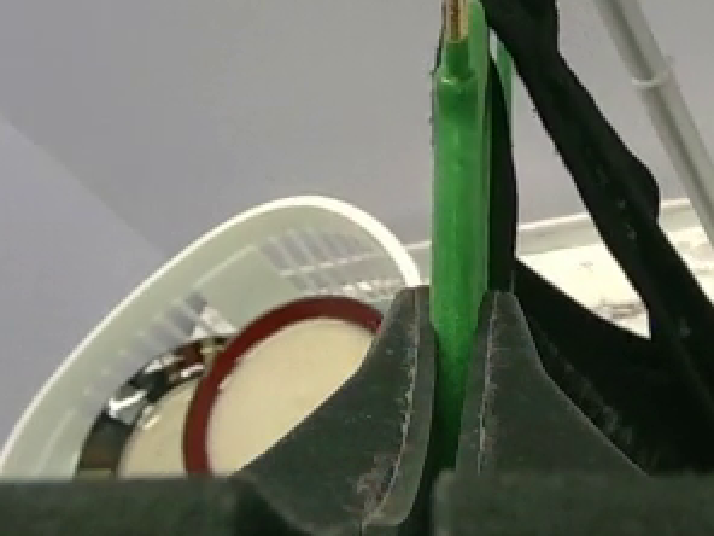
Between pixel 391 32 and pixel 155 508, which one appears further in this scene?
pixel 391 32

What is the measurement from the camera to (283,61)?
2.689ft

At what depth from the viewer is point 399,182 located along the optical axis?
0.908 meters

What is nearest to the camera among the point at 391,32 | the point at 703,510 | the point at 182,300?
the point at 703,510

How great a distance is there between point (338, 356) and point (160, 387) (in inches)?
6.86

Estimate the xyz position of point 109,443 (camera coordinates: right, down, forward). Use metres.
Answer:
(-0.205, 0.146, 0.856)

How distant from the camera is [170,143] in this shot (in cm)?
96.2

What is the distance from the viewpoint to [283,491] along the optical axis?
3.07 inches

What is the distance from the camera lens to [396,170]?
895mm

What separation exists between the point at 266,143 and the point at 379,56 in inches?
7.12

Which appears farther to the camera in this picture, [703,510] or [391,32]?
[391,32]

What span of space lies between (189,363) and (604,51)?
17.78 inches

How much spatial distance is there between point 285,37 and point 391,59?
91 mm

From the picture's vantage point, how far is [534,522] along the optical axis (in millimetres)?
33

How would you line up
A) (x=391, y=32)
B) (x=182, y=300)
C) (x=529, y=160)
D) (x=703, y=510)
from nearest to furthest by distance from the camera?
(x=703, y=510), (x=391, y=32), (x=529, y=160), (x=182, y=300)

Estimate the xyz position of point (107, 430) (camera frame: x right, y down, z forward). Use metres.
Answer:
(-0.208, 0.137, 0.860)

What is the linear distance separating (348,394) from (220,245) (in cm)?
79.9

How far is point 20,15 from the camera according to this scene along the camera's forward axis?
0.868m

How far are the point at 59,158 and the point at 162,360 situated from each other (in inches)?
11.07

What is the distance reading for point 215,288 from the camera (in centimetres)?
90.9

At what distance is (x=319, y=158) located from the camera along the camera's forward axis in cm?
91.5

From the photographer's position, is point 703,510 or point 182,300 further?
point 182,300

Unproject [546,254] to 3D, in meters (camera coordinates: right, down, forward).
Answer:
(0.175, -0.012, 0.862)
